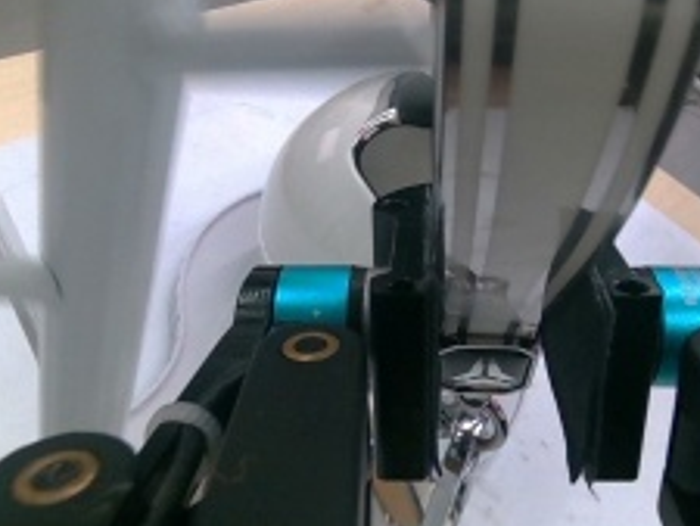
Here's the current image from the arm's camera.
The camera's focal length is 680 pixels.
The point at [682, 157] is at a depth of 2.04 m.
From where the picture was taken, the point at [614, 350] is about 0.08 m away.
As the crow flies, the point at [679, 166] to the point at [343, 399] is 2.20 m.
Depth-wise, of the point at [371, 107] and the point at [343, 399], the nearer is the point at [343, 399].
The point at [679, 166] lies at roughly 1.98 m from the camera.
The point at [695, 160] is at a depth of 2.06 m.
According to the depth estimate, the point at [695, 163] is 2.05 m from the camera.
